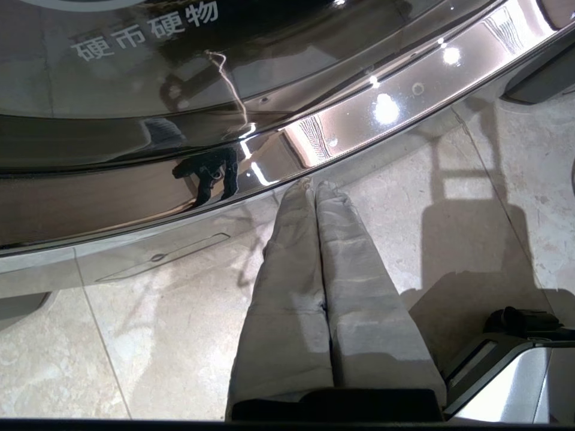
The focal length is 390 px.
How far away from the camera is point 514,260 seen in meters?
0.637

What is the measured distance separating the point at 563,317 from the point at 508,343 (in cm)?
33.6

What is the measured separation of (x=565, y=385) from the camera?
363 mm

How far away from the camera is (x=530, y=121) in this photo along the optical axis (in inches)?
26.22

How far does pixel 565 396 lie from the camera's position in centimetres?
36.2

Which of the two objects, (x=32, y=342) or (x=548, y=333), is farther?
(x=32, y=342)

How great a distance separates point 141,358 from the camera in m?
0.604

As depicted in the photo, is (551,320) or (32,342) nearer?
(551,320)

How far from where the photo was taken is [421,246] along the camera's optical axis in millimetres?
637

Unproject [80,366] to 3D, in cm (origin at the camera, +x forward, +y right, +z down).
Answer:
(60.2, -32.4, 23.6)

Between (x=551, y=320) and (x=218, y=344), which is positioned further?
(x=218, y=344)

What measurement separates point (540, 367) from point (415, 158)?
374 millimetres

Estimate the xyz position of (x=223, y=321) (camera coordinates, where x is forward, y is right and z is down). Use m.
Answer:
(0.610, -0.100, 0.166)

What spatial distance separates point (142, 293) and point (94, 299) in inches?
3.02

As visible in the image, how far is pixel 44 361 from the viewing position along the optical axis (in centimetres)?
60.1

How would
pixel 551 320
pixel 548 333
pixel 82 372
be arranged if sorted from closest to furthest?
pixel 548 333 < pixel 551 320 < pixel 82 372

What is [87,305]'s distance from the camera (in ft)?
2.012

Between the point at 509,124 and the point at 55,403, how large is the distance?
2.816ft

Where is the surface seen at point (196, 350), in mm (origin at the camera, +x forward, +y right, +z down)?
(605, -141, 209)

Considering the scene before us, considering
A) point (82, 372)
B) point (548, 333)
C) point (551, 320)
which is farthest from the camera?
point (82, 372)

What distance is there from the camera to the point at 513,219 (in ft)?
2.117

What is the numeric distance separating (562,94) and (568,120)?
0.197 ft

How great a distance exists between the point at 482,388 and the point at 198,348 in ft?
1.318
